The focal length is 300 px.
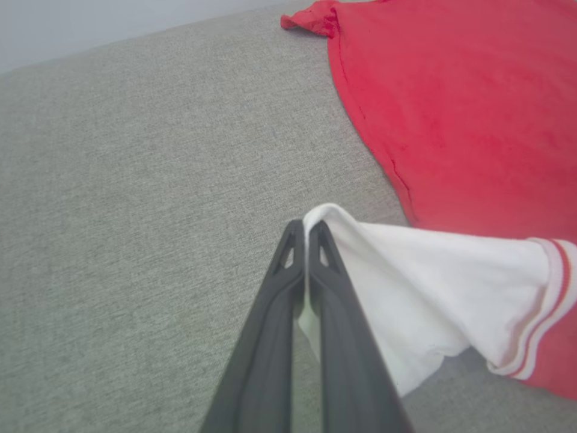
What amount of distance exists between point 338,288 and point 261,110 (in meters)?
0.18

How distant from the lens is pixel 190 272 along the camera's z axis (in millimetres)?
165

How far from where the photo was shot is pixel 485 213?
0.16 meters

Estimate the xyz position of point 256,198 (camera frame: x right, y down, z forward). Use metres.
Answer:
(-0.018, -0.011, 0.184)

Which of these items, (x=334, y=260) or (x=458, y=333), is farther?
(x=458, y=333)

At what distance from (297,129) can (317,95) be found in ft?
0.14

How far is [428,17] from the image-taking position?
27.4 centimetres

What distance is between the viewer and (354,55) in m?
0.24

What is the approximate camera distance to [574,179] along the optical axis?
16.9 centimetres

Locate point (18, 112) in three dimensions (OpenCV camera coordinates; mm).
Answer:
(-230, -89, 263)

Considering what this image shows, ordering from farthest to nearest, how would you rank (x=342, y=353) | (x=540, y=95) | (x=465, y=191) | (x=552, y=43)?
1. (x=552, y=43)
2. (x=540, y=95)
3. (x=465, y=191)
4. (x=342, y=353)

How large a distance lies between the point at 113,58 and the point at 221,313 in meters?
0.29

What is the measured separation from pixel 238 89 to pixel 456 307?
0.22m

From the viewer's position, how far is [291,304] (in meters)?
0.07

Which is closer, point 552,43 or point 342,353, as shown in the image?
point 342,353

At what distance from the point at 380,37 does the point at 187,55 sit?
0.596ft

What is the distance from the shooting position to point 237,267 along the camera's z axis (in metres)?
0.16

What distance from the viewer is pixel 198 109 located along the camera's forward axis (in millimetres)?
231

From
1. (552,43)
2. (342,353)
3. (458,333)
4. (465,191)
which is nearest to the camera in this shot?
(342,353)

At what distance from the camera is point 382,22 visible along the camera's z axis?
270 millimetres

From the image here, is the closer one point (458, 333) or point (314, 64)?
point (458, 333)

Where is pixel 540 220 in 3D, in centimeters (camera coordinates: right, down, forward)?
(15.1, 0.3, 15.9)

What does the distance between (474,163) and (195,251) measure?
0.18m
